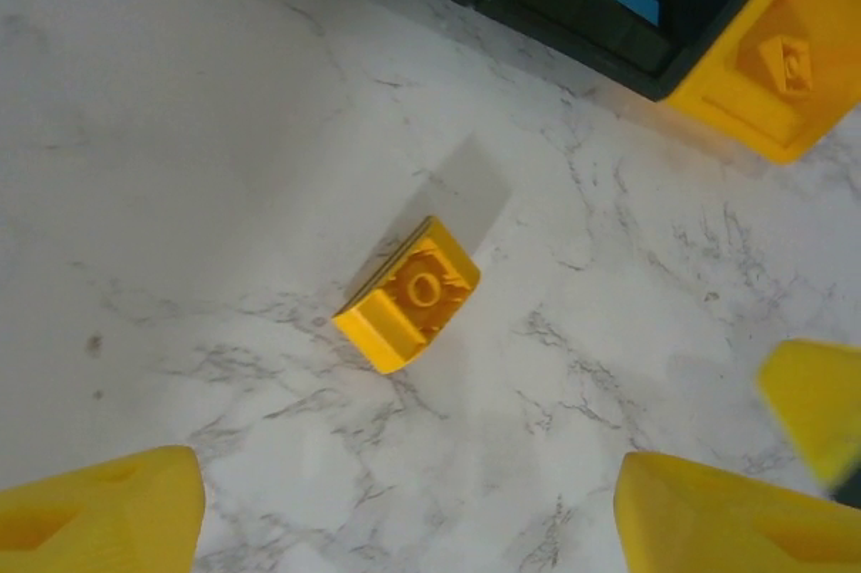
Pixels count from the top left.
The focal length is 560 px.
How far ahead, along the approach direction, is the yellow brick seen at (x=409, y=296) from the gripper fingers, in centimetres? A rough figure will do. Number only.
12
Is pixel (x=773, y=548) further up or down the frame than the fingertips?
down
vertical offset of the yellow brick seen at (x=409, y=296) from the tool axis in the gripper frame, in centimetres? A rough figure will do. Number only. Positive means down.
3
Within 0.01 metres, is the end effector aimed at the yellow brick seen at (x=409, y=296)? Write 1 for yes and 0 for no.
0
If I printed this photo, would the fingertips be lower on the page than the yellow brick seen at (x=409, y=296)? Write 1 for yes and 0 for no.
1
